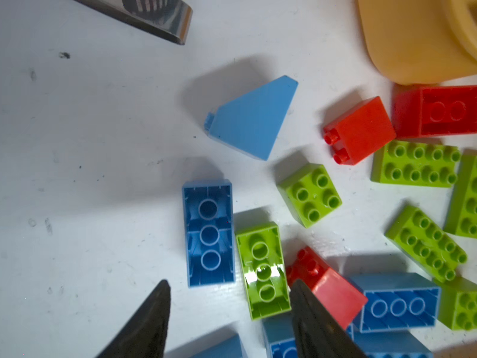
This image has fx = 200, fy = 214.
If the two vertical halves of the frame changed places, would the red lego seen at [342, 300] be found to the left of the centre line?
[A] yes
[B] no
[A] yes
What sign is the red lego seen at [342, 300]'s horizontal offset from centre if leftward counts as positive, negative or positive?
[A] negative
[B] positive
[A] negative
With y measured downward from the top of the image, whose center has the higher y number, the lime green brick seen at [257, 240] or the red lego seen at [342, 300]?
[A] the red lego
[B] the lime green brick
[A] the red lego
